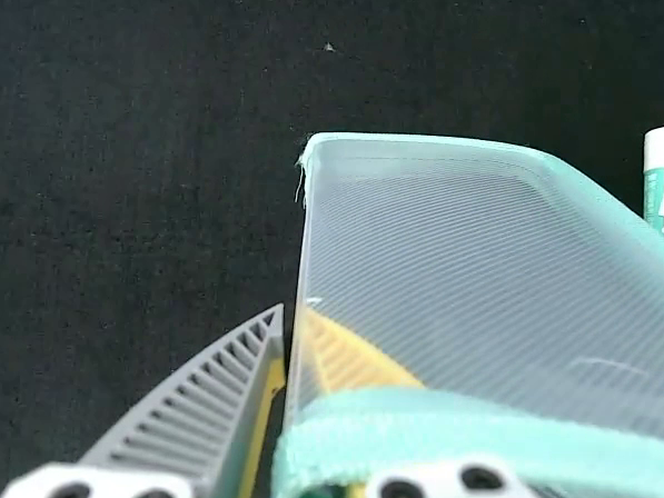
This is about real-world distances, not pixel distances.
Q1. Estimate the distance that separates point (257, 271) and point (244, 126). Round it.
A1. 7 cm

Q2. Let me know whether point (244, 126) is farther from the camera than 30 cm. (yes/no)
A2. No

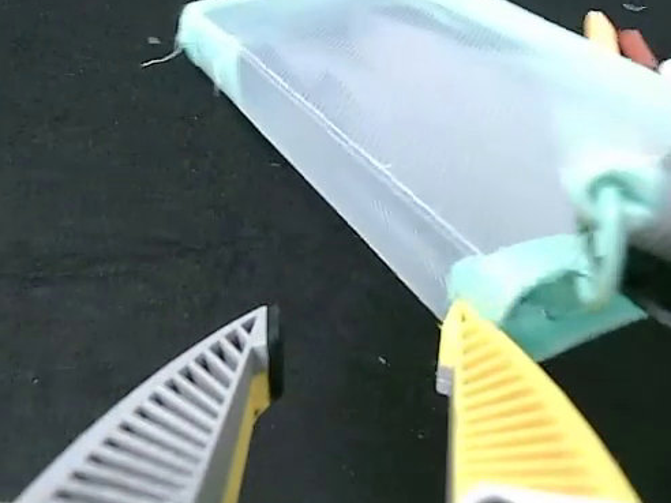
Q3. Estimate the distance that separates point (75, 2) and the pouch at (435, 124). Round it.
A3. 18 cm

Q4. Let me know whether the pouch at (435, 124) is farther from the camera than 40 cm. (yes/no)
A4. No

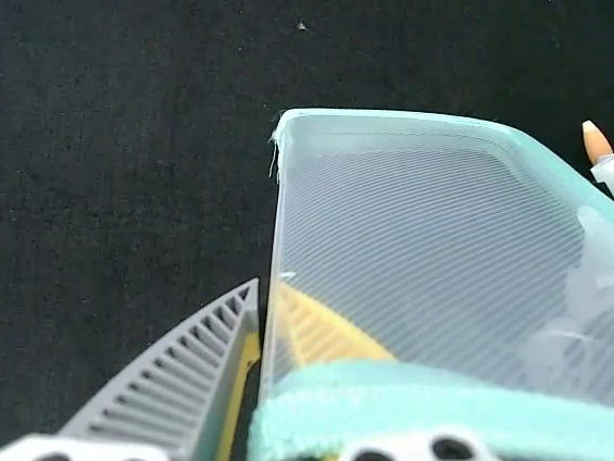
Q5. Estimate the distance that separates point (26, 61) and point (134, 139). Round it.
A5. 6 cm

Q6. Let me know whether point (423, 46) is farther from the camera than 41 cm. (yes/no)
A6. No

